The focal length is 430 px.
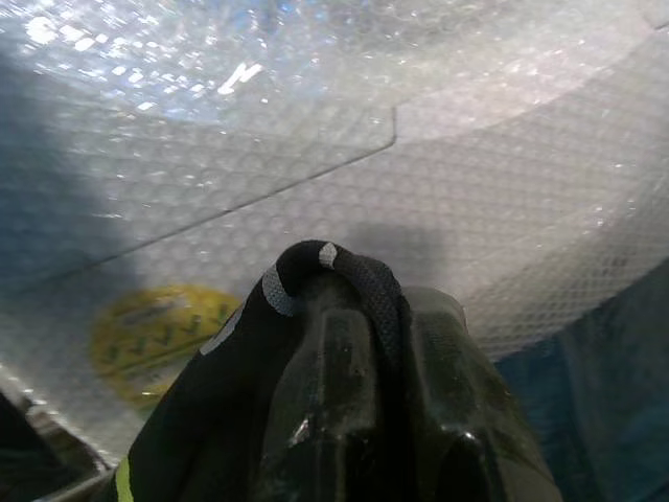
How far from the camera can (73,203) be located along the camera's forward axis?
0.500 ft

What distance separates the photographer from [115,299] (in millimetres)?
174

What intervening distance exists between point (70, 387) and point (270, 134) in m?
0.146

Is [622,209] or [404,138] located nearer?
[404,138]

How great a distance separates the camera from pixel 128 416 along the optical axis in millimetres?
206

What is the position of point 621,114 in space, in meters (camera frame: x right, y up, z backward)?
(0.143, 0.069, -0.210)

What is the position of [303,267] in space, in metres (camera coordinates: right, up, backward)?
(-0.008, -0.004, -0.107)

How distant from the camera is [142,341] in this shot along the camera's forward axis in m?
0.187

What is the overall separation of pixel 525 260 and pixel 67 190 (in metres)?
0.222

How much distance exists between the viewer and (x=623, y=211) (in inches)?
9.67

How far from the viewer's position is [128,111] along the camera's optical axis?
5.66 inches

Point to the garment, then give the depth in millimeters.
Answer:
(339,274), 96 millimeters

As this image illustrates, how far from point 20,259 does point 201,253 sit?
0.064 m

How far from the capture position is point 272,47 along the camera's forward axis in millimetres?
150

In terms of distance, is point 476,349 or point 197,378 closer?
point 476,349

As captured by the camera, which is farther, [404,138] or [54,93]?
[404,138]

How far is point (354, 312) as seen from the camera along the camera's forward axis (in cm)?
7.3

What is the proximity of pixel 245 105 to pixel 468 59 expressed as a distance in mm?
95
